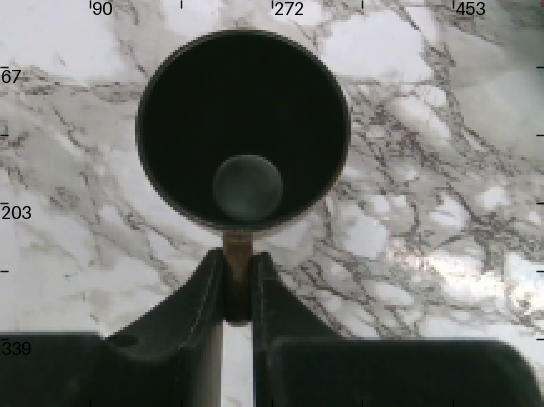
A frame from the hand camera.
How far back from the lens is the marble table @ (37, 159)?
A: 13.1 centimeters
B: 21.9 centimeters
B
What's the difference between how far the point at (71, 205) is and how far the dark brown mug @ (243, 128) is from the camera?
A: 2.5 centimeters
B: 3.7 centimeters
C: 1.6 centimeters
B
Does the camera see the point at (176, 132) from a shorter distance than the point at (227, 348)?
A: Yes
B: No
A
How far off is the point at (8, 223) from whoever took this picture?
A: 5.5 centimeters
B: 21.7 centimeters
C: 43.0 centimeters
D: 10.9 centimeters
B
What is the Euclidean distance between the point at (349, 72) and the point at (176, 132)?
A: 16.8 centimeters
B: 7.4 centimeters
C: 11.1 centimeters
C
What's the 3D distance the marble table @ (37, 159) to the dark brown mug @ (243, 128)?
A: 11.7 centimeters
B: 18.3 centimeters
A
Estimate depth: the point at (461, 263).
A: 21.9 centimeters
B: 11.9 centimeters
A
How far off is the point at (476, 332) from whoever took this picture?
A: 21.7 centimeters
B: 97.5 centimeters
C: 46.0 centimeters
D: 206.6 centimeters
A
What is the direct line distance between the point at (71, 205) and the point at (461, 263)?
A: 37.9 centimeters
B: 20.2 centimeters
B
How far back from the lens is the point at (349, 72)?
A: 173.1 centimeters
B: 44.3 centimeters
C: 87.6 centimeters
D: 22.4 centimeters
D
